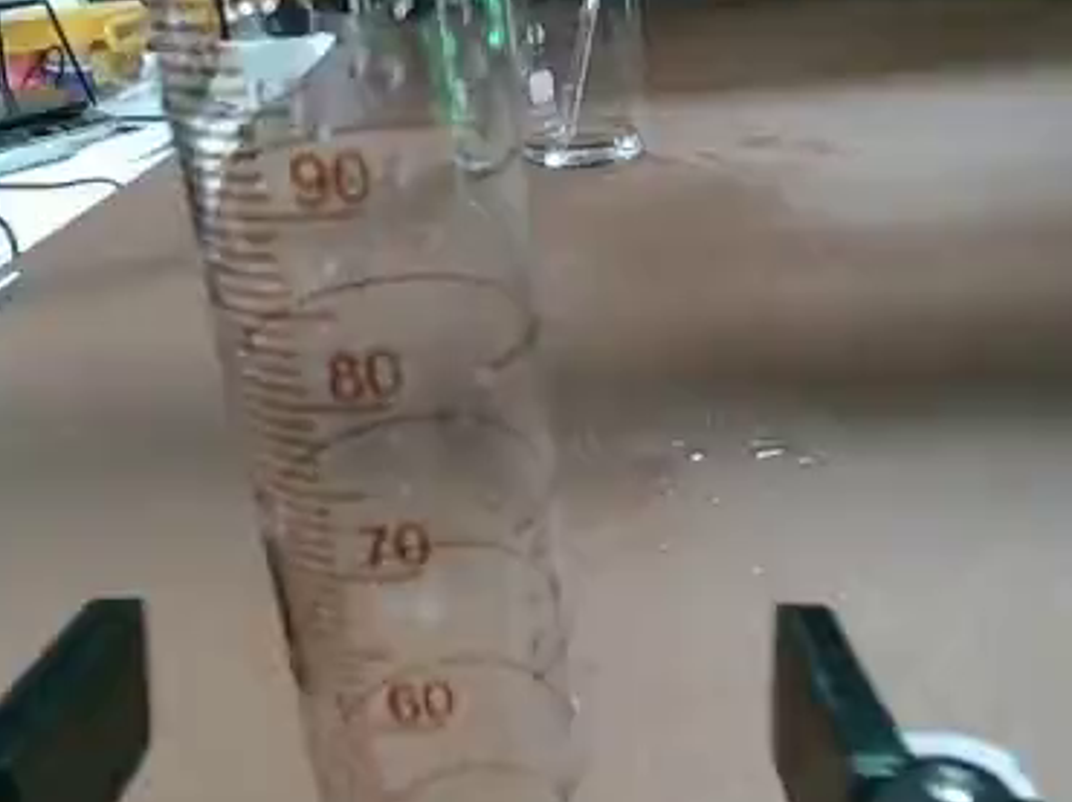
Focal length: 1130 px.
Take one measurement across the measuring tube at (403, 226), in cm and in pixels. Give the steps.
Actual size ≈ 3.4 cm
Edge pixels: (207, 261), (524, 206)
Apparent size = sqrt((524 - 207)^2 + (261 - 206)^2) = 322 px
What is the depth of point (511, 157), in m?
0.121
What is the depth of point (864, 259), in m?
0.530
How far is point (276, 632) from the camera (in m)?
0.305
